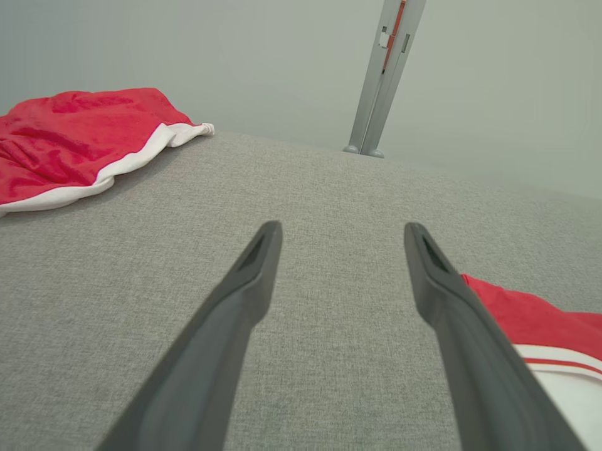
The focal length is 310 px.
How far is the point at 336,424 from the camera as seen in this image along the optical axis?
173 millimetres

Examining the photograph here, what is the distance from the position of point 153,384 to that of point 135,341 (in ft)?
0.517

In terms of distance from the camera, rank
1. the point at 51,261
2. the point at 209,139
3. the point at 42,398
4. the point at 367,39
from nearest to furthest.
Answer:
the point at 42,398
the point at 51,261
the point at 209,139
the point at 367,39

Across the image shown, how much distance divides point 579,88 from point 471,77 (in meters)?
0.259

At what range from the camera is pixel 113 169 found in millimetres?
280

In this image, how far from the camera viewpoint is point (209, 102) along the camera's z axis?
692mm

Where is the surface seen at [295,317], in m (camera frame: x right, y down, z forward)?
(-0.004, 0.063, 0.215)

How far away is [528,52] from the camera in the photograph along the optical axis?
0.570m

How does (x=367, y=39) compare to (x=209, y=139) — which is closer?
(x=209, y=139)

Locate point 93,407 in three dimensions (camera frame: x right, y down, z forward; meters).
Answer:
(-0.108, 0.095, 0.168)

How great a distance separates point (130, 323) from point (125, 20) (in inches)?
25.63

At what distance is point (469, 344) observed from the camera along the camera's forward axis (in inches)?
2.41

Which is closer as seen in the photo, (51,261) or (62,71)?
(51,261)

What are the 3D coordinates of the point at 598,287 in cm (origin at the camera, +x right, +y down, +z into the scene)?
(30.0, 6.4, 27.6)

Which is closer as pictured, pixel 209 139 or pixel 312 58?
pixel 209 139

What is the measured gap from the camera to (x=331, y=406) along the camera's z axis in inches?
7.05

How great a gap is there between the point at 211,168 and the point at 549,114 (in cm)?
77.1

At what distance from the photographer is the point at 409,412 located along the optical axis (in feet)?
0.590

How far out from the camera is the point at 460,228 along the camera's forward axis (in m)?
0.314

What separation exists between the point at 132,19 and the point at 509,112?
82.2 cm

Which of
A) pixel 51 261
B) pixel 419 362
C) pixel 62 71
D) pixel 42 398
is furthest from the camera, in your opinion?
pixel 62 71

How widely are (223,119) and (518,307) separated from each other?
0.678 meters

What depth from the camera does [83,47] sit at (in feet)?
2.080
